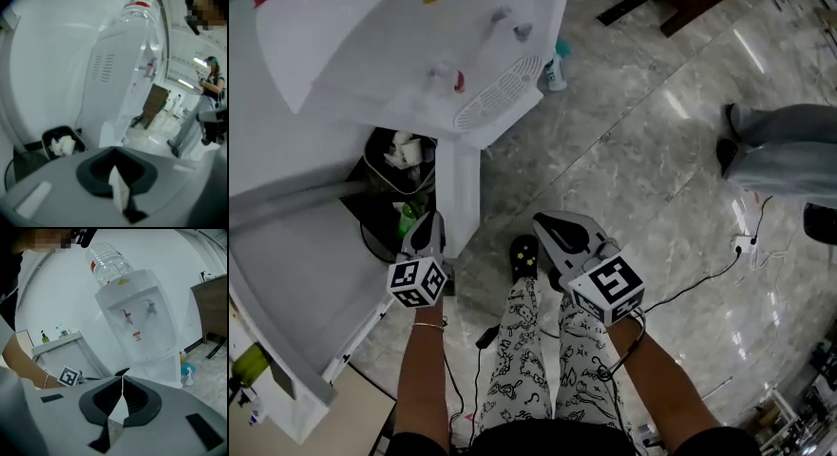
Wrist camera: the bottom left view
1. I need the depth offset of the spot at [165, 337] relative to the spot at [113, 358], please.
about -44.1 cm
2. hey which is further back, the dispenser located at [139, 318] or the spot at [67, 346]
the spot at [67, 346]
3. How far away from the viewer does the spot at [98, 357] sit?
about 74.6 cm
